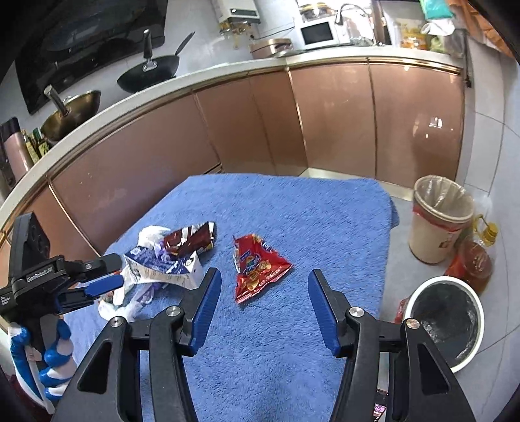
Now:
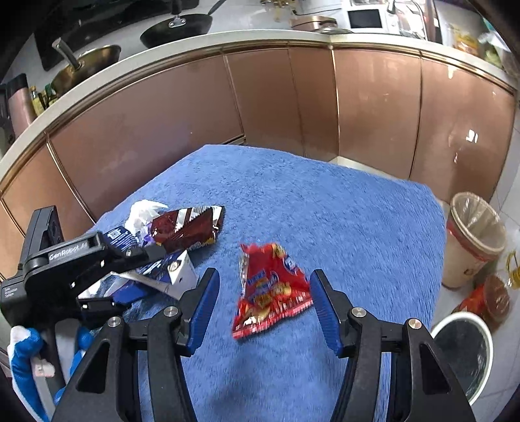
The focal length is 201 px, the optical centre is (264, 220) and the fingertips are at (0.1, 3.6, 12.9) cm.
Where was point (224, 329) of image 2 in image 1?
[229, 303]
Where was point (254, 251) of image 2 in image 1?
[241, 238]
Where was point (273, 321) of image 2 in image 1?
[262, 287]
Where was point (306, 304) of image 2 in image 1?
[283, 273]
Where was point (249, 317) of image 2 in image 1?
[245, 288]
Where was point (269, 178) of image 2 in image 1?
[246, 196]
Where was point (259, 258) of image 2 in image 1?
[245, 242]
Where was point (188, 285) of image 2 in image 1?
[199, 275]
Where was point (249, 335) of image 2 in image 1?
[248, 300]
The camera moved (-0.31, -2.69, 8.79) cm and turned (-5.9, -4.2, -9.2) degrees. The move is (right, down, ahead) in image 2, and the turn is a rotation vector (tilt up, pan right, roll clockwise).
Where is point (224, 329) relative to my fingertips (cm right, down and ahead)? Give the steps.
In image 1: (229, 303)
Lens distortion: too large to triangulate
Estimated depth ≈ 16.2 cm
Right of the camera ≈ -3.7 cm
Down from the camera ≈ 10.0 cm
Offset = (right, down, depth) − fingertips = (-3.7, 10.0, 16.2) − (0.1, 3.6, 12.9) = (-3.8, 6.4, 3.3) cm
Between the fingers? no
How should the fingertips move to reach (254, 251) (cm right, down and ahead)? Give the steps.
In image 1: (241, 238)
Lens distortion: small
With the camera's turn undone = (241, 238) rotated by (5.9, 4.2, 9.2) degrees = (255, 215)
Shift in y = 215 − 251 = -36 px
Pixels from centre = 215 − 220 = -5 px
Depth = (focal length × move down − pixels from centre × move ahead) ÷ shift = (201 × (-2.69) − (-5) × 8.79) ÷ (-36) = (-540.69 − (-43.95)) ÷ (-36) = -496.74 ÷ (-36) = 13.8 cm
Right of the camera = (x − centre x) × depth ÷ focal length = (254 − 264) × 13.8 ÷ 201 = -0.7 cm
Down from the camera = (y − centre y) × depth ÷ focal length = (251 − 220) × 13.8 ÷ 201 = 2.1 cm
Offset = (right, down, depth) − fingertips = (-0.7, 2.1, 13.8) − (0.1, 3.6, 12.9) = (-0.8, -1.5, 0.9) cm
Between the fingers? maybe
